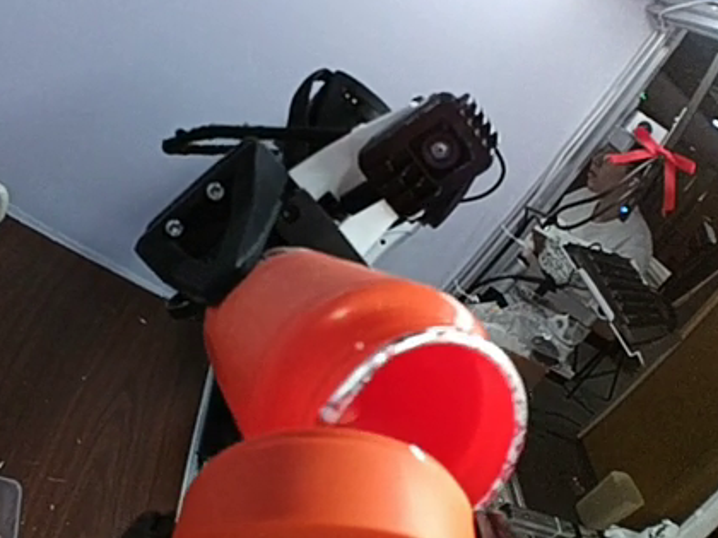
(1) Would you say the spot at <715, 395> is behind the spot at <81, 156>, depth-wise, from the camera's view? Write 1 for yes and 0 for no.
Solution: 1
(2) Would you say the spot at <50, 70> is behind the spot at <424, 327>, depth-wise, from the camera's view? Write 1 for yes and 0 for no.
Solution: 1
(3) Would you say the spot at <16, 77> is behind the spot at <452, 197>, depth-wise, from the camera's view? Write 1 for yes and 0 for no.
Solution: 1
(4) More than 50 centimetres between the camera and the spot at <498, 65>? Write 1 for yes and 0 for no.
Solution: 1
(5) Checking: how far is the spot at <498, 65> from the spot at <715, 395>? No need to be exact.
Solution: 253 centimetres
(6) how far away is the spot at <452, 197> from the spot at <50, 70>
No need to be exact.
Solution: 68 centimetres
